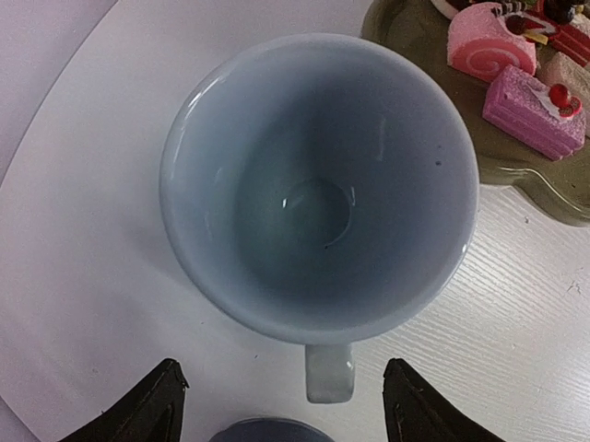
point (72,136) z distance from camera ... 197 mm
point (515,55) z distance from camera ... 133 mm
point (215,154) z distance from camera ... 93 mm
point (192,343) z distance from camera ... 168 mm
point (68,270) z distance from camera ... 182 mm
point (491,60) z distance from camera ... 147 mm
